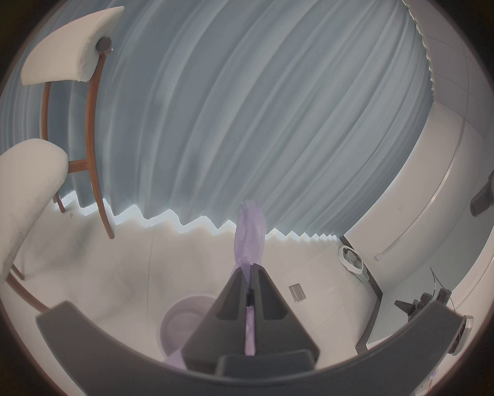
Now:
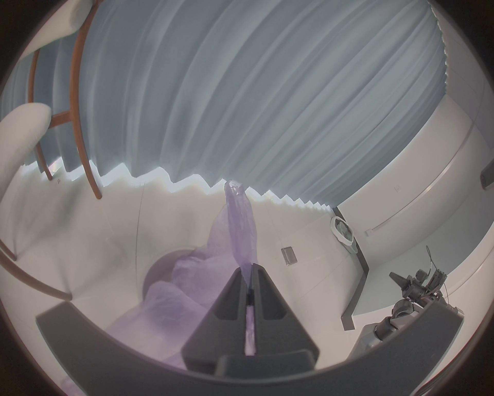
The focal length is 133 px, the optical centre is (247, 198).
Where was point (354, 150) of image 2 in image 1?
[353, 181]
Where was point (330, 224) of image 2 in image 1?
[338, 254]
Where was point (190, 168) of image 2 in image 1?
[198, 211]
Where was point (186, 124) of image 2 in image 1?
[195, 174]
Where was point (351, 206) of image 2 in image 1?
[358, 233]
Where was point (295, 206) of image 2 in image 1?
[301, 241]
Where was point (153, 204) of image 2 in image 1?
[164, 245]
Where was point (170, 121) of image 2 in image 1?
[181, 170]
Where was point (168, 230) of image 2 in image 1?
[178, 270]
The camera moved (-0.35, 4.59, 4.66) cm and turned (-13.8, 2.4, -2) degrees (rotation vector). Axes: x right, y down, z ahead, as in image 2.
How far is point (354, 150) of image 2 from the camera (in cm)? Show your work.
In image 1: (353, 181)
Lens distortion: too large to triangulate
Depth by eye ≈ 82.3 cm
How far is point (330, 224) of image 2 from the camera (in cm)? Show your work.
In image 1: (338, 254)
Lens distortion: too large to triangulate
Depth by eye ≈ 147.4 cm
